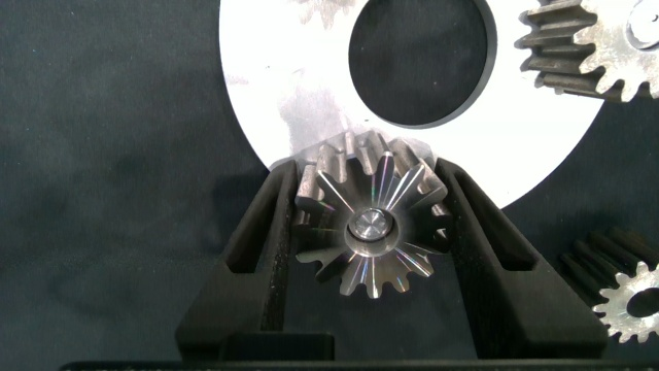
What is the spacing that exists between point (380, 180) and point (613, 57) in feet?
0.23

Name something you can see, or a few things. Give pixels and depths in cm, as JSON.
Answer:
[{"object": "short-toothed gear", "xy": [577, 46], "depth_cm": 9.2}, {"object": "flat silvery disc", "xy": [278, 93], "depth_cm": 11.8}, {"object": "smaller gear", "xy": [628, 302], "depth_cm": 13.3}, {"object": "larger gear", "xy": [368, 229], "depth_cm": 10.8}]

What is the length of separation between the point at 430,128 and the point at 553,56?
4.3cm

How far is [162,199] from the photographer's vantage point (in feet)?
0.46

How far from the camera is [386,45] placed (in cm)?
11.7

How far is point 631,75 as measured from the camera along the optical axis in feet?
0.29

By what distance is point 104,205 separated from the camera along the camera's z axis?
141 mm

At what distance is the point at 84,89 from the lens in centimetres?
12.3

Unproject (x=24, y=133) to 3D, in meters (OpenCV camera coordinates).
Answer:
(-0.121, -0.020, 0.129)

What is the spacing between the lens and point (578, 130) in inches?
4.84

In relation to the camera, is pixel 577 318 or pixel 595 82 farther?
pixel 595 82

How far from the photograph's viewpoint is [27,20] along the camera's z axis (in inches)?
4.53

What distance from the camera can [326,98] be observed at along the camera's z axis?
0.12m

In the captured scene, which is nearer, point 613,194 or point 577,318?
point 577,318

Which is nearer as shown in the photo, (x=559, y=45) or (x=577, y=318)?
(x=577, y=318)

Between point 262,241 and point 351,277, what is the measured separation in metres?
0.04

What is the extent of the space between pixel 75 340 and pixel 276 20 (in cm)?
18.4

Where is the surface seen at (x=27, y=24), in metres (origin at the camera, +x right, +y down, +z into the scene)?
(-0.106, -0.056, 0.115)
